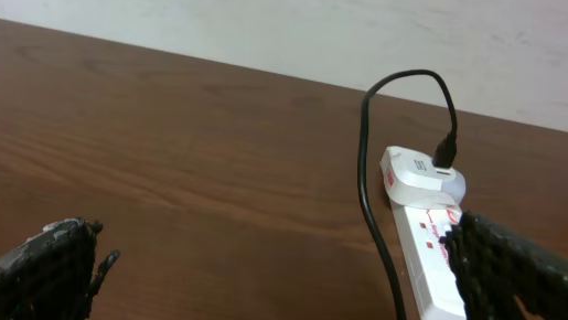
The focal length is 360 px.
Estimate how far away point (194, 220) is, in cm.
31.8
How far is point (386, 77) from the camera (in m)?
0.59
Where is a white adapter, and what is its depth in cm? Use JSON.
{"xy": [425, 187], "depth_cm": 32.7}
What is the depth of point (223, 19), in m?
0.60
